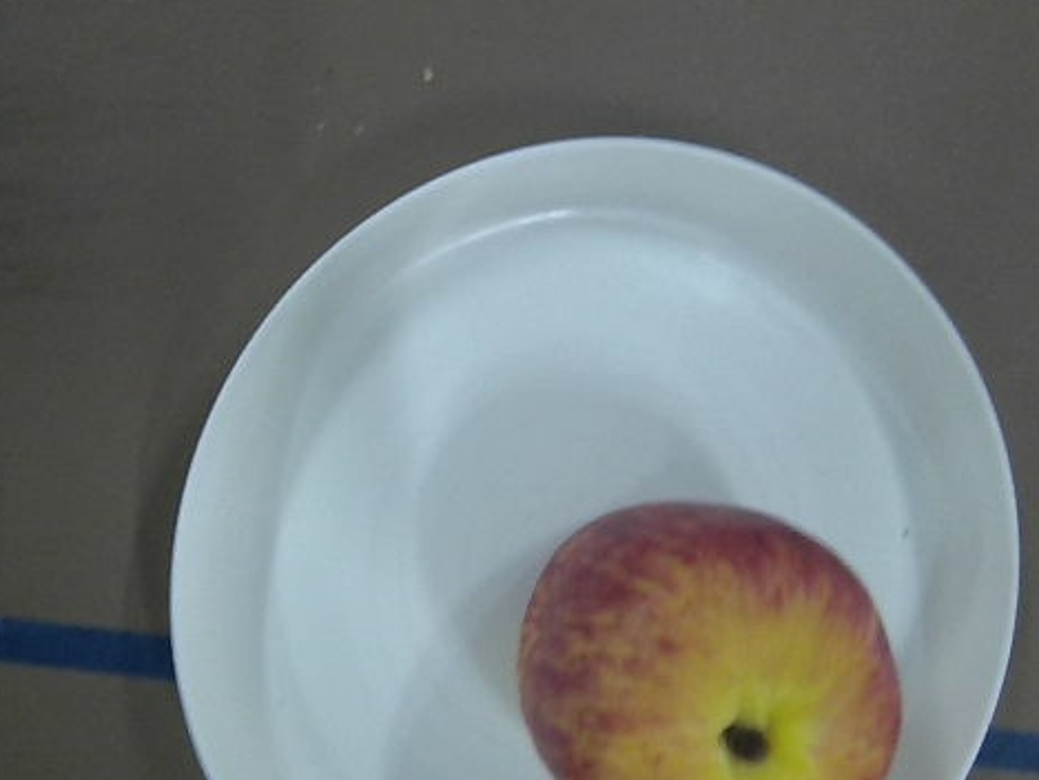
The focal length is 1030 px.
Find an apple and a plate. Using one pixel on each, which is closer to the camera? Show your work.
Apple: pixel (710, 696), depth: about 20.8 cm
Plate: pixel (435, 563), depth: about 23.1 cm
Comparison: 20.8 < 23.1
Closer to the camera: apple
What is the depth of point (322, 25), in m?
0.228
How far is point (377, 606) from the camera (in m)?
0.229
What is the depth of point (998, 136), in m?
0.248
